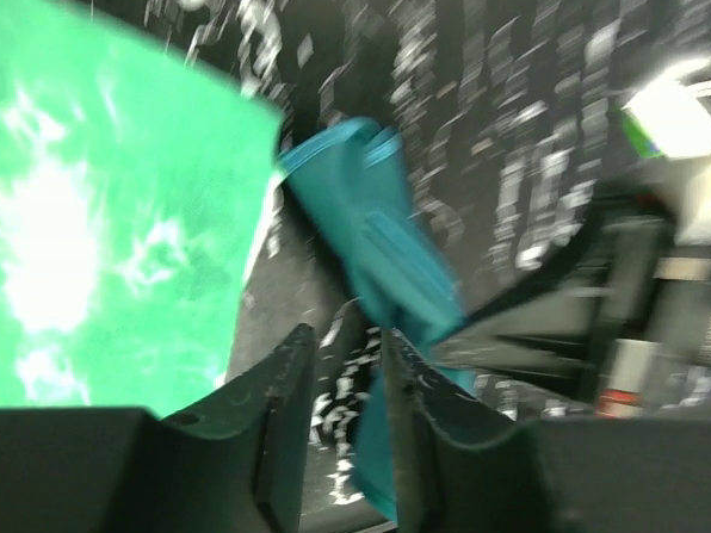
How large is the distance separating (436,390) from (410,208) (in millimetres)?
232

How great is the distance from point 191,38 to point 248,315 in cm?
14.7

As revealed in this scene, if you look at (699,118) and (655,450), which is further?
(699,118)

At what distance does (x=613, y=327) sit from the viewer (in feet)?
0.68

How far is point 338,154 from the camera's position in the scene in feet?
0.79

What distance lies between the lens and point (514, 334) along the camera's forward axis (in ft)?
0.78

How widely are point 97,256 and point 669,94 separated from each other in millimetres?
240

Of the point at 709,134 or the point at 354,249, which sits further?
the point at 354,249

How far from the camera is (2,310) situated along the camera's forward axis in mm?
190

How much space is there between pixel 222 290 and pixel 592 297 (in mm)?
176

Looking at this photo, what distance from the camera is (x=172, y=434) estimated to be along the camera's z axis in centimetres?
4.1

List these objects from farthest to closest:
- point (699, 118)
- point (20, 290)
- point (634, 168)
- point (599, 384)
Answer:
point (634, 168) → point (599, 384) → point (20, 290) → point (699, 118)

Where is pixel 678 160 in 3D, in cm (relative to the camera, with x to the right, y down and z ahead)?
(12.8, -4.2, 18.3)

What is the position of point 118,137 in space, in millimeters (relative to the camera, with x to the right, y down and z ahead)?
(-102, -56, 201)

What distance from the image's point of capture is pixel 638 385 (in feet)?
0.68

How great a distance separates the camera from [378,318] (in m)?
0.27

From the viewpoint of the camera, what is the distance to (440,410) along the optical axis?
78mm

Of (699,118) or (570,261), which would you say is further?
(570,261)

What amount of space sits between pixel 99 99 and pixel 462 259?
245mm

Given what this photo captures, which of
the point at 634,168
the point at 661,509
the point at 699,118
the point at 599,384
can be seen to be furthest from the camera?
the point at 634,168

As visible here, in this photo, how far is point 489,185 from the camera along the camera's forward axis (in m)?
0.34

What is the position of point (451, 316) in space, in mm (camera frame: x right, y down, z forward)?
(51, 27, 247)

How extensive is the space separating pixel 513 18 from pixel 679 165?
0.662ft
